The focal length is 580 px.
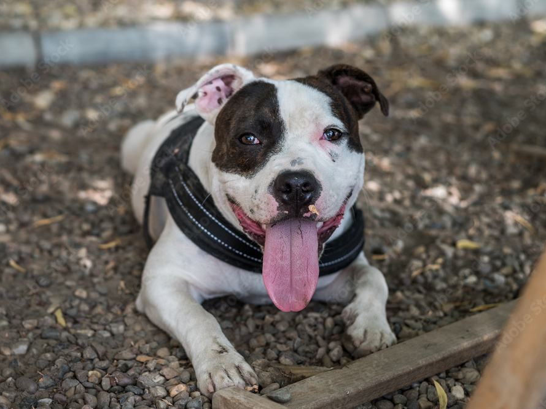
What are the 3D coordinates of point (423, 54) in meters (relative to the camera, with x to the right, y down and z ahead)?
(2.05, -2.05, 7.83)

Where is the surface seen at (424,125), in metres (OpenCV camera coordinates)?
(1.59, -0.83, 6.03)

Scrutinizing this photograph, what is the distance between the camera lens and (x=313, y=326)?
3.25 m

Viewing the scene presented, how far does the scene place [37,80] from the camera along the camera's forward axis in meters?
6.54

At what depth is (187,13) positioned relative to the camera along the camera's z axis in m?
8.09

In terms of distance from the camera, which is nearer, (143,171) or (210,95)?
(210,95)

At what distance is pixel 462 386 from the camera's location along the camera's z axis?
2.72 meters

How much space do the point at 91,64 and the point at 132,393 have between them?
540cm

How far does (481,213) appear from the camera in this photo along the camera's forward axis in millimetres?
4500

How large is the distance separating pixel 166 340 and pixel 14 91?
14.1ft

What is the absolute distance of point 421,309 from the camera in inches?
136

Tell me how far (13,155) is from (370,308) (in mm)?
3563

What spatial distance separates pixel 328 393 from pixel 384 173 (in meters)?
2.99

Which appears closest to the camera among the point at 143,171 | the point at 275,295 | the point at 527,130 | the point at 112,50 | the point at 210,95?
the point at 275,295

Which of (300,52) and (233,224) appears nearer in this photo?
(233,224)

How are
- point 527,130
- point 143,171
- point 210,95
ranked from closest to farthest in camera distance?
point 210,95
point 143,171
point 527,130

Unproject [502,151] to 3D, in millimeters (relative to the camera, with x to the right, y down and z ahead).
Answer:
(2201, -512, 5500)

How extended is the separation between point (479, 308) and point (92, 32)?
5735mm

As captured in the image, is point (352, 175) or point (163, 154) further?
point (163, 154)

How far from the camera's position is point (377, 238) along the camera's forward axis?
419cm

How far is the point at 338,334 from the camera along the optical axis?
10.4ft

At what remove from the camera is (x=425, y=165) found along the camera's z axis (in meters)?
5.24

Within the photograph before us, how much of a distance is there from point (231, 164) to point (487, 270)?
1.98 metres
